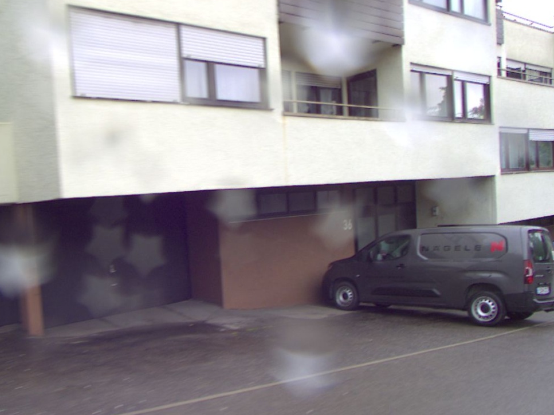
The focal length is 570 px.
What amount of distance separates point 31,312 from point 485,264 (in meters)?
8.24

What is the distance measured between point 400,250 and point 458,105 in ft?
15.7

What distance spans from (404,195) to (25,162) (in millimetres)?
12601

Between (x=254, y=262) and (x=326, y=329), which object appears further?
(x=254, y=262)

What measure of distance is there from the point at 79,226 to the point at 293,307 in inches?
207

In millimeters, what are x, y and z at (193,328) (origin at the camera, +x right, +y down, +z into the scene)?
(-1499, 2103, 10107)

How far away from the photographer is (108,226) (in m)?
11.3

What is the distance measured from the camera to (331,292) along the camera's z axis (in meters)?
13.5

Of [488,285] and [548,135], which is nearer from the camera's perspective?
[488,285]

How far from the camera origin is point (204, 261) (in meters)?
12.5

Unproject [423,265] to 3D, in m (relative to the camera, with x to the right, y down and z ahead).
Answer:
(2.85, 1.12, 12.00)

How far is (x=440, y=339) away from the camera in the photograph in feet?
30.3

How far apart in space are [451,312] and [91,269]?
7.76 metres

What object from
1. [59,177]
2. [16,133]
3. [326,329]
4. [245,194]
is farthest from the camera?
[245,194]

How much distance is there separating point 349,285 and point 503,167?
268 inches

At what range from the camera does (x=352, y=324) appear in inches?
434

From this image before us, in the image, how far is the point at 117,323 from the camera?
10.5m

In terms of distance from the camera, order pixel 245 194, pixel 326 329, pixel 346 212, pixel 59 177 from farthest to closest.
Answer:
1. pixel 346 212
2. pixel 245 194
3. pixel 326 329
4. pixel 59 177

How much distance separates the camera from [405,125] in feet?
45.7

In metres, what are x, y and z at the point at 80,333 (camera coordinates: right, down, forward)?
(-3.50, 2.16, 9.67)

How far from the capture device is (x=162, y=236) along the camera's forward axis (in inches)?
482

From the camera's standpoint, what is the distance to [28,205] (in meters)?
9.03

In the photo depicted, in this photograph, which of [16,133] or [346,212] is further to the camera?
[346,212]
